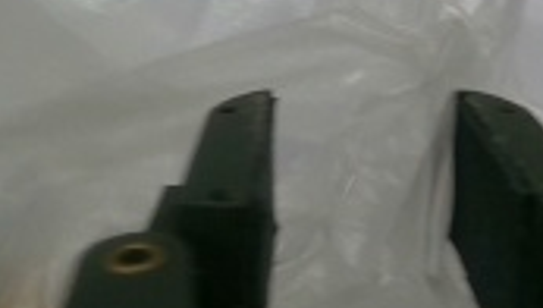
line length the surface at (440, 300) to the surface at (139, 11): 13.1 centimetres
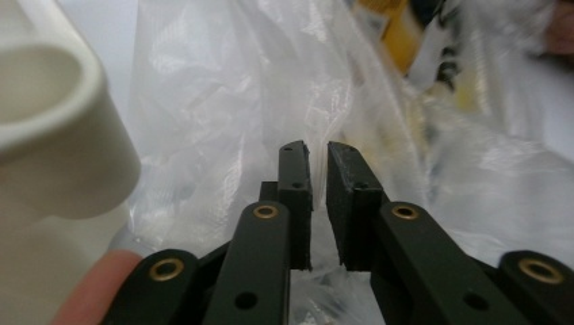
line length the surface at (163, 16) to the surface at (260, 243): 17.5 centimetres
